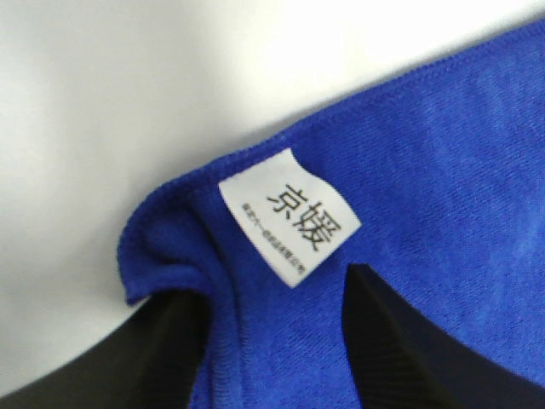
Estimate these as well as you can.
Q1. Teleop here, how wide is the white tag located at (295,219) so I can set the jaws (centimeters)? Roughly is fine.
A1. I'd put it at 3 centimeters.

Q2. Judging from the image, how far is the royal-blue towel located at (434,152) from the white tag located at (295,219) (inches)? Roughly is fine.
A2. Close to 2 inches.

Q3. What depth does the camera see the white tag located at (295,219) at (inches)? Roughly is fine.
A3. It's about 5 inches away.

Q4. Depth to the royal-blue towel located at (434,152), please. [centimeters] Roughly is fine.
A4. 14 centimeters or so.

